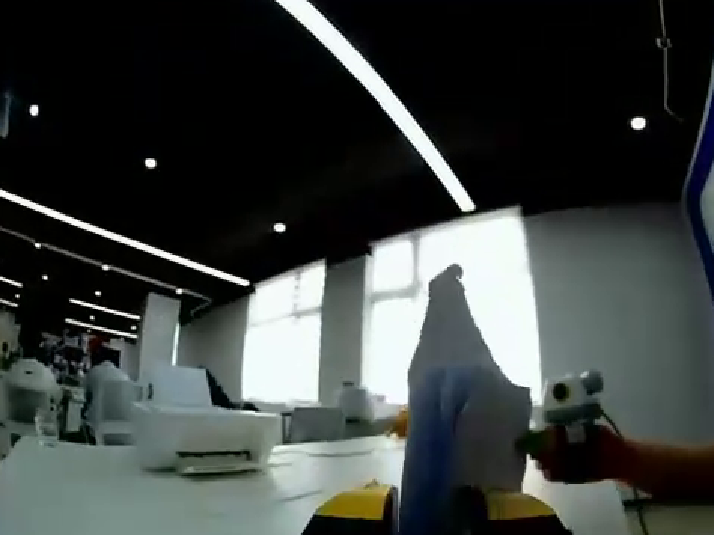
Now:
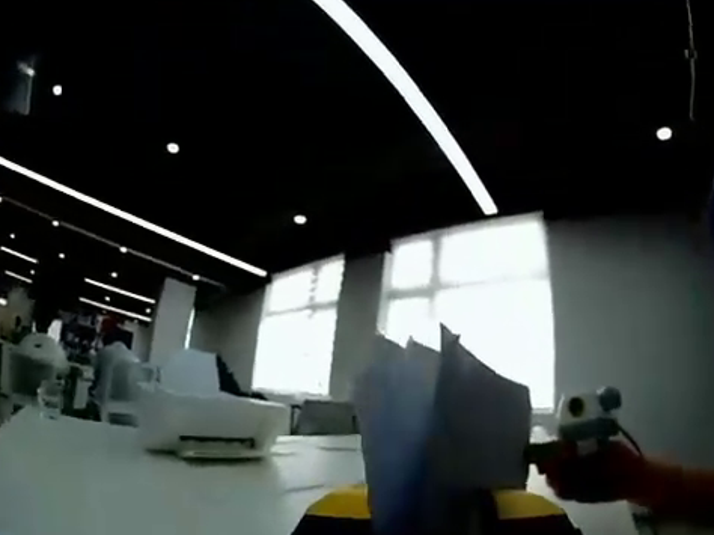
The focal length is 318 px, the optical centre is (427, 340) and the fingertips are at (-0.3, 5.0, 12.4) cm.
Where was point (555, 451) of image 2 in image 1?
[545, 438]
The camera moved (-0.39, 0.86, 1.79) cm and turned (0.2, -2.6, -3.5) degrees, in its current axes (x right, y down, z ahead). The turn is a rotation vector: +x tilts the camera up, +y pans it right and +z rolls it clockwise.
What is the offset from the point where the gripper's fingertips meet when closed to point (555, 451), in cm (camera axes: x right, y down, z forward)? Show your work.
Same point in image 1: (545, 438)
Lens distortion: too large to triangulate
Depth ≈ 31.2 cm
Right of the camera ≈ 13.9 cm
Down from the camera ≈ 12.1 cm
Offset = (right, down, depth) - fingertips = (13.9, 12.1, 31.2) - (-0.3, 5.0, 12.4) = (14.2, 7.1, 18.8) cm
If I closed now, would that point be between the fingertips? no
